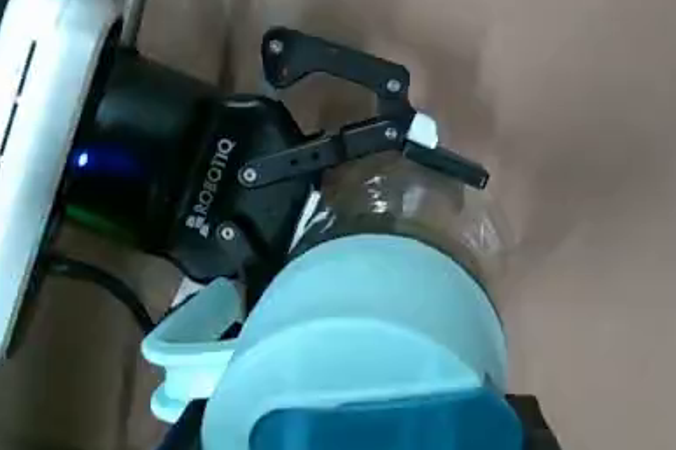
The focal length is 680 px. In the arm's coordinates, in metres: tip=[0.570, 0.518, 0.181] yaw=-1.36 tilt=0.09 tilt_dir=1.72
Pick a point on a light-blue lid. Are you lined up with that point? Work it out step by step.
Light-blue lid: at (365, 429)
Going straight down, the gripper lands at: (368, 417)
Offset right in the image: about 0.004 m
Offset up in the image: about 0.013 m
Image right, in the arm's axes = (cos(yaw), sin(yaw)) = (cos(-1.36), sin(-1.36)) = (0.209, -0.978)
Image up, in the arm's axes = (-sin(yaw), cos(yaw)) = (0.978, 0.209)
Move = offset right * image right + offset up * image up = 0.004 * (0.209, -0.978) + 0.013 * (0.978, 0.209) = (0.014, -0.001) m
New position = tip + move = (0.570, 0.518) + (0.014, -0.001) = (0.584, 0.517) m
Distance to move = sqrt(0.014^2 + (-0.001)^2) = 0.014 m
Lined up (within 0.02 m)? 0.014 < 0.02, so yes
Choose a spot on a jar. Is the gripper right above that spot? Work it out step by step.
Jar: at (429, 203)
Going straight down, the gripper lands at: (368, 417)
Offset right in the image: about 0.009 m
Offset up in the image: about 0.035 m
Image right, in the arm's axes = (cos(yaw), sin(yaw)) = (cos(-1.36), sin(-1.36)) = (0.209, -0.978)
Image up, in the arm's axes = (-sin(yaw), cos(yaw)) = (0.978, 0.209)
Move = offset right * image right + offset up * image up = 0.009 * (0.209, -0.978) + 0.035 * (0.978, 0.209) = (0.036, -0.001) m
New position = tip + move = (0.570, 0.518) + (0.036, -0.001) = (0.606, 0.517) m
Distance to move = sqrt(0.036^2 + (-0.001)^2) = 0.036 m
Lined up (within 0.02 m)? 0.036 >= 0.02, so no
